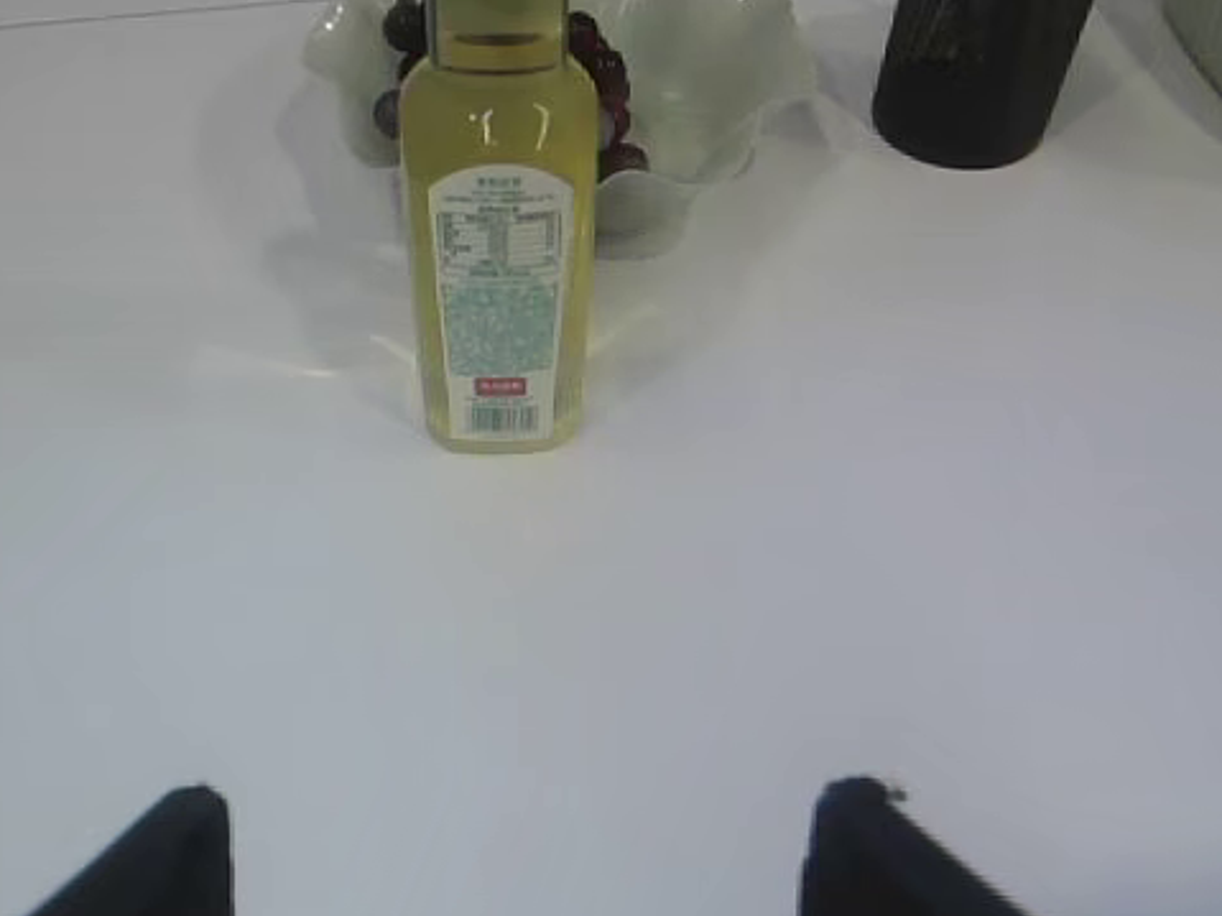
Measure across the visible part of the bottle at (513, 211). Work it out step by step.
Real span ≈ 5.8 cm
Endpoints: (406, 211), (595, 211)
Span in pixels = 595 - 406 = 189 px
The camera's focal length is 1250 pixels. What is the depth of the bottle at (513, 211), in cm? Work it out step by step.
Distance from the camera = focal length * real span / span in pixels = 1250 * 5.8 / 189 = 38.4 cm
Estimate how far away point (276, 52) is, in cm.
63.5
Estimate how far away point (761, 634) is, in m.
0.413
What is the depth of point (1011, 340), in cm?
49.9
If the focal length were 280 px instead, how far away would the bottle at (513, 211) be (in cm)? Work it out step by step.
Distance from the camera = focal length * real span / span in pixels = 280 * 5.8 / 189 = 8.6 cm
